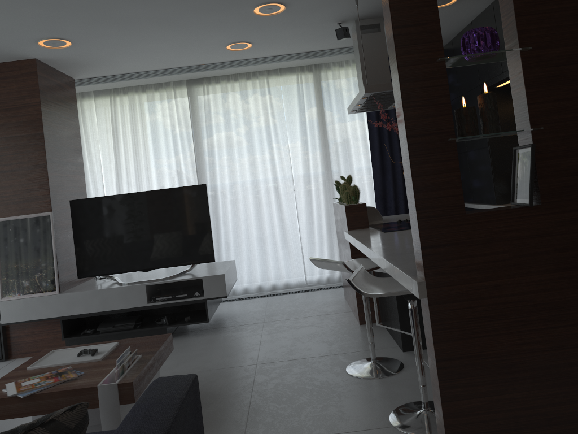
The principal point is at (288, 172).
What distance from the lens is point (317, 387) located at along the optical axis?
9.39ft

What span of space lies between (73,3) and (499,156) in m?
3.87

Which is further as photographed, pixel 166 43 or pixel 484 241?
pixel 166 43

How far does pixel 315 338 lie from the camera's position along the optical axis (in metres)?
3.78

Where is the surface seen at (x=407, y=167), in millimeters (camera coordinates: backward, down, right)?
(-1844, -18, 437)

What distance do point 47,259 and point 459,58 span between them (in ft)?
12.5

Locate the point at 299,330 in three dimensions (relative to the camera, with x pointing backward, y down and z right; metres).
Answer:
(-4.05, 1.29, 0.08)

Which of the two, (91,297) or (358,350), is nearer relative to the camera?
(358,350)

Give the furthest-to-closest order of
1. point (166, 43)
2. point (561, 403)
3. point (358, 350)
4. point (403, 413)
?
point (166, 43) → point (358, 350) → point (403, 413) → point (561, 403)

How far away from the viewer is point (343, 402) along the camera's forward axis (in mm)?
2627

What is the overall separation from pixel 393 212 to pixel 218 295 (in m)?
2.41

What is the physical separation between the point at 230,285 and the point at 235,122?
81.8 inches

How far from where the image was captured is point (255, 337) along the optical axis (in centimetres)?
403

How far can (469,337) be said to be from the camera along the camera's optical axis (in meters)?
1.78

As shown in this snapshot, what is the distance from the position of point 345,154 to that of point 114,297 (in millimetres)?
2933

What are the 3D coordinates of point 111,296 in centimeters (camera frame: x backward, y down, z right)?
(-422, 105, -150)

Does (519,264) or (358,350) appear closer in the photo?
(519,264)

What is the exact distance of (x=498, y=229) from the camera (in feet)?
5.87

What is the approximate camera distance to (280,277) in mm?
5748

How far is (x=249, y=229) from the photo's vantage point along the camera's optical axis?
5772 millimetres

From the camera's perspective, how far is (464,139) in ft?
6.12

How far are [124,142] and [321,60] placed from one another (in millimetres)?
2474

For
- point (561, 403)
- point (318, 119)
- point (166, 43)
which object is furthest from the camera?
point (318, 119)
